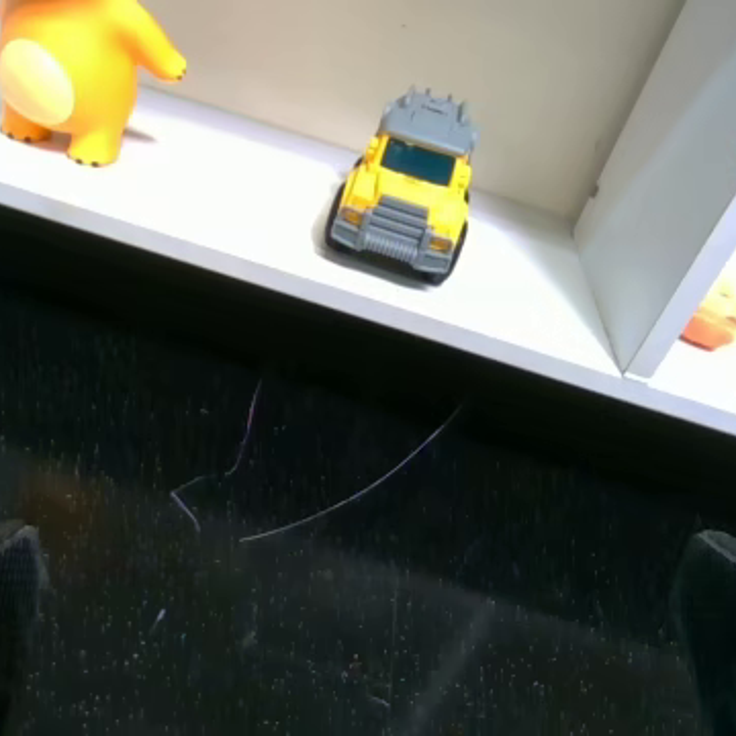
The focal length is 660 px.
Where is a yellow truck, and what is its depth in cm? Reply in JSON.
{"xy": [399, 215], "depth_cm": 29.1}
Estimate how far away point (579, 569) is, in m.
0.322
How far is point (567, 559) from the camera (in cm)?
32.5
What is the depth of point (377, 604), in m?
0.279
